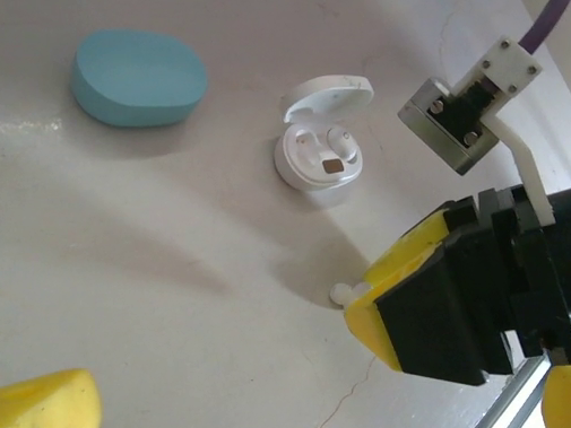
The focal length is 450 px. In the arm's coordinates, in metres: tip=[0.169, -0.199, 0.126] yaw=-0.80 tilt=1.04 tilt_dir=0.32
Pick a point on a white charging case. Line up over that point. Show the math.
White charging case: at (326, 101)
Going straight down, the gripper lands at: (151, 413)
Error right in the image ≈ 0.061 m
Error up in the image ≈ 0.162 m
Image right, in the arm's axes = (cos(yaw), sin(yaw)) = (cos(-0.80), sin(-0.80)) = (0.697, -0.717)
Image up, in the arm's axes = (-sin(yaw), cos(yaw)) = (0.717, 0.697)
Move = error right × image right + error up × image up = 0.061 × (0.697, -0.717) + 0.162 × (0.717, 0.697) = (0.159, 0.069) m
Target = tip + move = (0.169, -0.199) + (0.159, 0.069) = (0.328, -0.130) m
Distance to move = √(0.159² + 0.069²) = 0.173 m
Already lined up (within 0.02 m)? 0.173 ≥ 0.02, so no
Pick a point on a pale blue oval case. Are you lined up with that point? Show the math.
Pale blue oval case: at (135, 79)
Going straight down, the gripper lands at: (151, 413)
Error right in the image ≈ -0.036 m
Error up in the image ≈ 0.134 m
Image right, in the arm's axes = (cos(yaw), sin(yaw)) = (cos(-0.80), sin(-0.80)) = (0.697, -0.717)
Image up, in the arm's axes = (-sin(yaw), cos(yaw)) = (0.717, 0.697)
Move = error right × image right + error up × image up = -0.036 × (0.697, -0.717) + 0.134 × (0.717, 0.697) = (0.071, 0.119) m
Target = tip + move = (0.169, -0.199) + (0.071, 0.119) = (0.240, -0.080) m
Distance to move = √(0.071² + 0.119²) = 0.139 m
Lined up (within 0.02 m)? 0.139 ≥ 0.02, so no
